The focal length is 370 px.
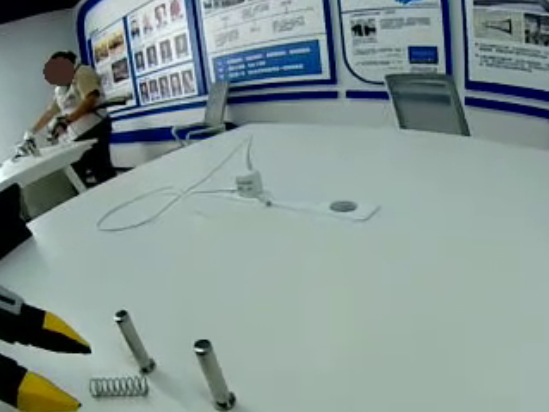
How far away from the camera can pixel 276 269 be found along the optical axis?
0.384 m

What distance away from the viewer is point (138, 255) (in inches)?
18.40

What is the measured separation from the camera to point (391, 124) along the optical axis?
2.199 meters

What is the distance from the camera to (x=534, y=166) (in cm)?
64.1

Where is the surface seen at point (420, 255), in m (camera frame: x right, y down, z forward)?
(0.160, 0.052, 0.371)

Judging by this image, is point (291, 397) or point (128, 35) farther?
point (128, 35)

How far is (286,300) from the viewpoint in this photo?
33.1 centimetres

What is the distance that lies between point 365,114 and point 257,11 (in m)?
1.135

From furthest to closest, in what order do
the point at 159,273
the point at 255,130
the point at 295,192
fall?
the point at 255,130 > the point at 295,192 > the point at 159,273

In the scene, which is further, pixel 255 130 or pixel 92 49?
pixel 92 49

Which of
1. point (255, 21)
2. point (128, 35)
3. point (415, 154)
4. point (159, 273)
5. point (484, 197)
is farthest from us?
point (128, 35)

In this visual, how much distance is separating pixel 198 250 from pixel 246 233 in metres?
0.068

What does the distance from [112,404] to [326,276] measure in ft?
0.776

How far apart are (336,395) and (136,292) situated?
0.261 m

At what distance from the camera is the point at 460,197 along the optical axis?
50.7cm

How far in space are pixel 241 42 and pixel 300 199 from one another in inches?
96.66

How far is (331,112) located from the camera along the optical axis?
2.439 metres

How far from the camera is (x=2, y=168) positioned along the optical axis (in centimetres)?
258.5

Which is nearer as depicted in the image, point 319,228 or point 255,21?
point 319,228

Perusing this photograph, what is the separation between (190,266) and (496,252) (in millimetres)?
360

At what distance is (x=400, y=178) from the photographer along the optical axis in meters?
0.607

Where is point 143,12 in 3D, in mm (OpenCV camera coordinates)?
(-1333, -1998, 3138)

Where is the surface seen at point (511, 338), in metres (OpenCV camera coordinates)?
(0.193, 0.101, 0.233)
